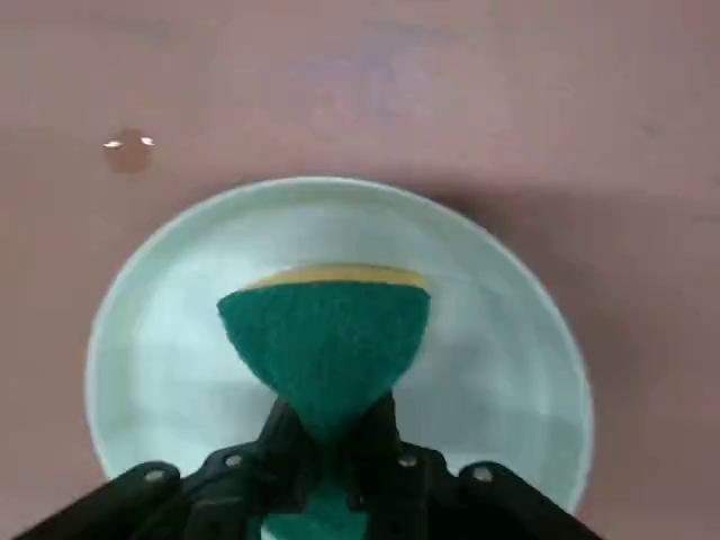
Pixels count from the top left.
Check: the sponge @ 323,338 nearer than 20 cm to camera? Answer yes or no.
yes
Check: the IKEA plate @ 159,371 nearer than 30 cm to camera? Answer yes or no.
yes
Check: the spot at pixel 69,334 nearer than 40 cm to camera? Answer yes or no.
yes
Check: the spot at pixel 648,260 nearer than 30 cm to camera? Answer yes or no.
yes
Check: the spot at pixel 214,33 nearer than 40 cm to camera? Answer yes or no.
yes
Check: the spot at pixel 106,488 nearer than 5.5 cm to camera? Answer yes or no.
no
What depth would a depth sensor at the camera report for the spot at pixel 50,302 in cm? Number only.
17.9
